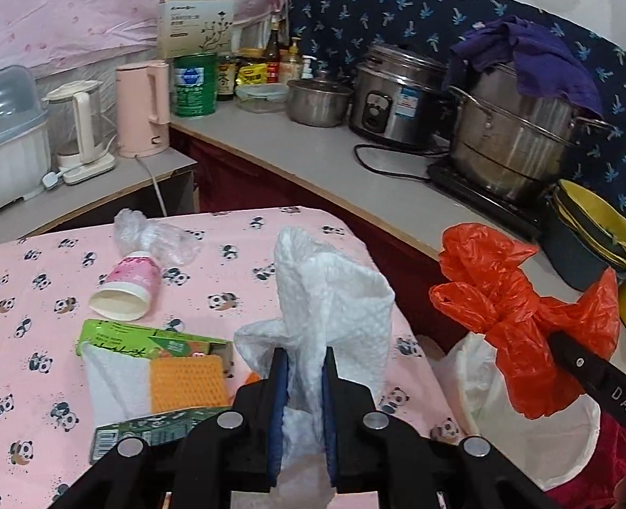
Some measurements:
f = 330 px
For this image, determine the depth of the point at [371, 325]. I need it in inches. around 5.4 inches
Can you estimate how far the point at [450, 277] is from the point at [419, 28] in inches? around 37.2 inches
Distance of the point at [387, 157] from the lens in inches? around 29.5 inches
